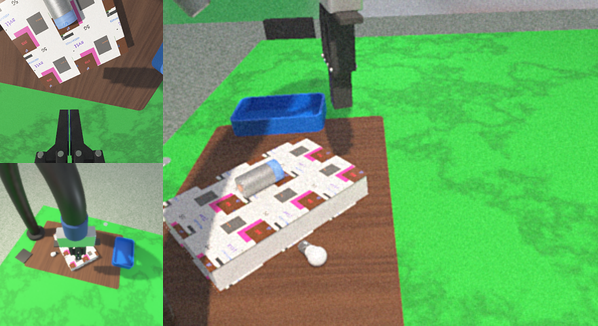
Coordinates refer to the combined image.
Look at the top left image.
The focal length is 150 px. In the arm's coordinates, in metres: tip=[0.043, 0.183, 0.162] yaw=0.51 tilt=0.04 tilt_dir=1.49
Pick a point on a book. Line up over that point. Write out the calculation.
Book: at (65, 44)
Where the gripper would land: (67, 71)
Error right in the picture ≈ -0.001 m
Error up in the picture ≈ 0.057 m
Picture right, in the arm's axes = (cos(yaw), sin(yaw)) = (cos(0.51), sin(0.51)) = (0.873, 0.488)
Picture up, in the arm's axes = (-sin(yaw), cos(yaw)) = (-0.488, 0.873)
Move = error right * picture right + error up * picture up = -0.001 * (0.873, 0.488) + 0.057 * (-0.488, 0.873) = (-0.029, 0.049) m
Target = tip + move = (0.043, 0.183) + (-0.029, 0.049) = (0.014, 0.232) m
Distance to move = sqrt((-0.029)^2 + 0.049^2) = 0.057 m
Lined up already (within 0.02 m)? 0.057 >= 0.02, so no
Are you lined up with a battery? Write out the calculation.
Battery: at (61, 12)
Where the gripper would land: (67, 71)
Error right in the picture ≈ -0.006 m
Error up in the picture ≈ 0.098 m
Picture right, in the arm's axes = (cos(yaw), sin(yaw)) = (cos(0.51), sin(0.51)) = (0.873, 0.488)
Picture up, in the arm's axes = (-sin(yaw), cos(yaw)) = (-0.488, 0.873)
Move = error right * picture right + error up * picture up = -0.006 * (0.873, 0.488) + 0.098 * (-0.488, 0.873) = (-0.053, 0.083) m
Target = tip + move = (0.043, 0.183) + (-0.053, 0.083) = (-0.010, 0.266) m
Distance to move = sqrt((-0.053)^2 + 0.083^2) = 0.098 m
Lined up (within 0.02 m)? 0.098 >= 0.02, so no
